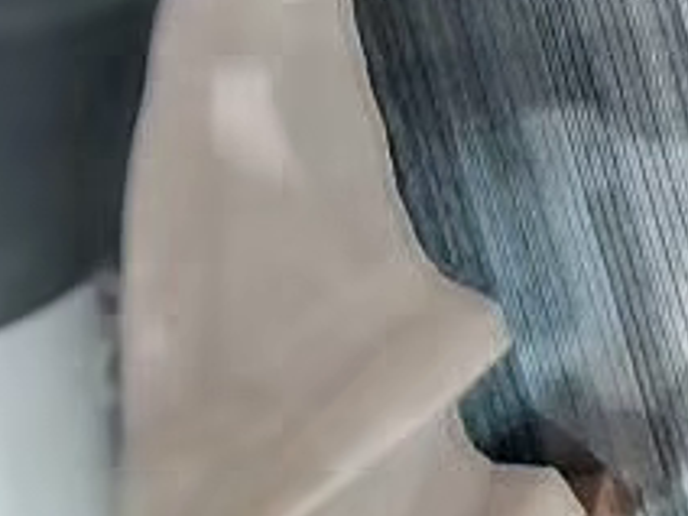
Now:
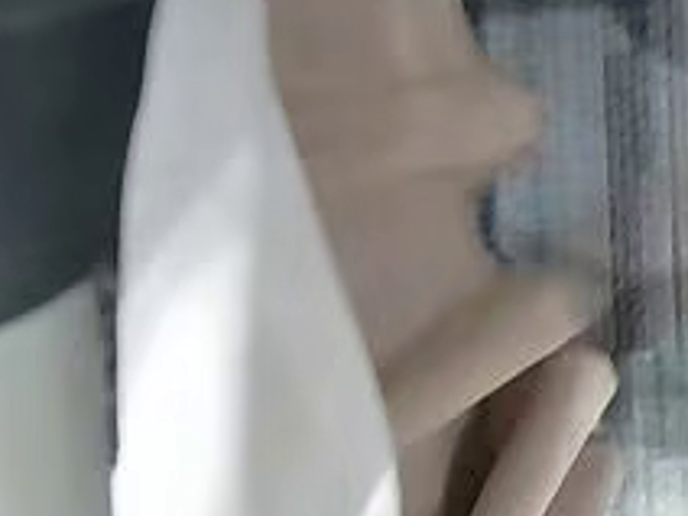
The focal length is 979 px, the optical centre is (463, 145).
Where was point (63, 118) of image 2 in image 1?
on the gripper
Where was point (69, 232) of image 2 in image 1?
on the gripper
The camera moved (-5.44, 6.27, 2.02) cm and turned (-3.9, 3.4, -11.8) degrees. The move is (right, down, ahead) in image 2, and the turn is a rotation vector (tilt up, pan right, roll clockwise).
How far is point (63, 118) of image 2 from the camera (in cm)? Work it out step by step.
Match in image 1: it moves with the camera, so can't triangulate
Estimated depth: about 5.8 cm
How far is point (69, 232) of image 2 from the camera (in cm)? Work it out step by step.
Match in image 1: it moves with the camera, so can't triangulate
Estimated depth: about 6.1 cm
